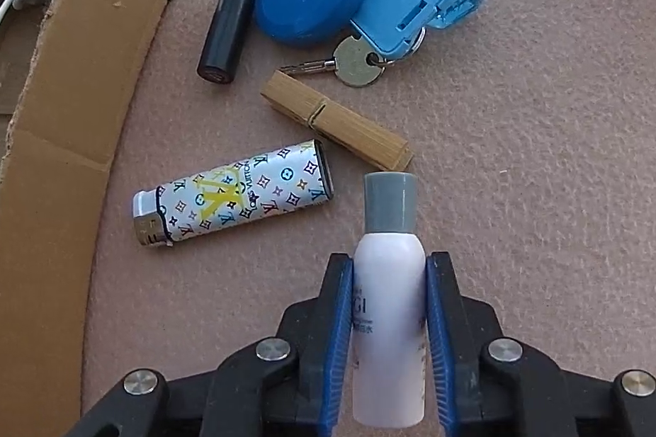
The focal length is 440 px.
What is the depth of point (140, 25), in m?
0.17
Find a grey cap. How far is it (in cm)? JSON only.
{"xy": [392, 193], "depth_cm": 11.8}
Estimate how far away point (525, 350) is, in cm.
7.5
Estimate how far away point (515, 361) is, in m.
0.07
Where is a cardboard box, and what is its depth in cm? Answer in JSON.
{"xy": [53, 180], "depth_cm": 13.0}
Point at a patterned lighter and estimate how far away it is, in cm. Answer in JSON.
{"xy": [281, 180], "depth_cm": 14.8}
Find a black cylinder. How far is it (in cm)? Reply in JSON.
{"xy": [230, 24], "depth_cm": 16.8}
